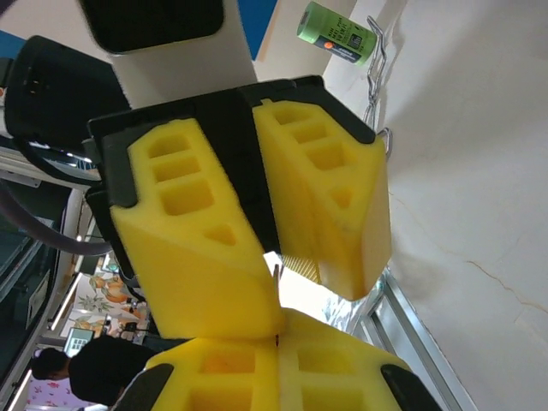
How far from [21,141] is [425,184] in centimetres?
31.1

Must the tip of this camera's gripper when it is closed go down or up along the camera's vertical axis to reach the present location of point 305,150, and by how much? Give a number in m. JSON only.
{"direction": "up", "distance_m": 0.048}

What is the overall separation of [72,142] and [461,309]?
276 mm

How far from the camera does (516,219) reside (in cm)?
22.5

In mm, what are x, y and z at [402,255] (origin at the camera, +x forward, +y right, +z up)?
(317, 125, -49)

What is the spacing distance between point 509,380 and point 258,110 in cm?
22.4

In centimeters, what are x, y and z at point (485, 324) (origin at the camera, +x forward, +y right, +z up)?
(22.5, 14.5, -8.1)

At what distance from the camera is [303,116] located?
0.100 meters

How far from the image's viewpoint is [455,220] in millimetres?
271

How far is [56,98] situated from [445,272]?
28.6cm

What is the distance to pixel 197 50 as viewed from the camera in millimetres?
116

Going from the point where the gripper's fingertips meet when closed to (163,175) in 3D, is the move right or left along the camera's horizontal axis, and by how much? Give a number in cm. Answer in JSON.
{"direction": "left", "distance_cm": 2.8}

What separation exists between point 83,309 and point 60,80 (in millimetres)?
3320

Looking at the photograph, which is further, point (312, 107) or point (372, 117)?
point (372, 117)

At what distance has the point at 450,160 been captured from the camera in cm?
29.4

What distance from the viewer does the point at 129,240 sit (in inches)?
2.73

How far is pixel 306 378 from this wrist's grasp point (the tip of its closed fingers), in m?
0.035

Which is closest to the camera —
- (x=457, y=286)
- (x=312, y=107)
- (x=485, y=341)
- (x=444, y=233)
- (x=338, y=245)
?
(x=338, y=245)

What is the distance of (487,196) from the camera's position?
0.250 meters

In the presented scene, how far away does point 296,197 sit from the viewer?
8.5 centimetres

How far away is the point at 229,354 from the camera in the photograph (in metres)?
0.072

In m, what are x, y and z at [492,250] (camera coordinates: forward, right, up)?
(0.234, 0.156, -0.033)

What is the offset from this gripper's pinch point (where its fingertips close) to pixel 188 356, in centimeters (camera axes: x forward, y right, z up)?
(-2.8, -1.8, 0.4)

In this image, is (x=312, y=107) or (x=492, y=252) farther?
(x=492, y=252)

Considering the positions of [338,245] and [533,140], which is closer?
[338,245]

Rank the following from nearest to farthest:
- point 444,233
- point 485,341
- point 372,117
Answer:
point 485,341, point 444,233, point 372,117
